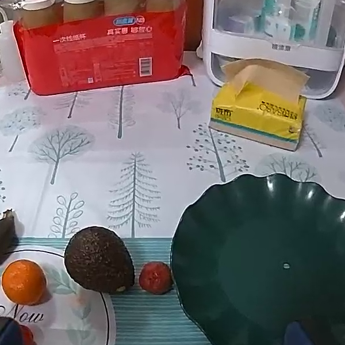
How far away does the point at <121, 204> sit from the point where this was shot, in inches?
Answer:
That's 16.5 in.
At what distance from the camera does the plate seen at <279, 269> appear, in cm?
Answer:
I'd say 34.7 cm.
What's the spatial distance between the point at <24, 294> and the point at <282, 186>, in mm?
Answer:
Close to 313 mm.
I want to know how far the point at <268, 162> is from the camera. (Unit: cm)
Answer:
It's roughly 47.9 cm from the lens.
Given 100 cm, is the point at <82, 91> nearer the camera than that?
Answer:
Yes.
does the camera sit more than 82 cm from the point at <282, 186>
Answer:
No.
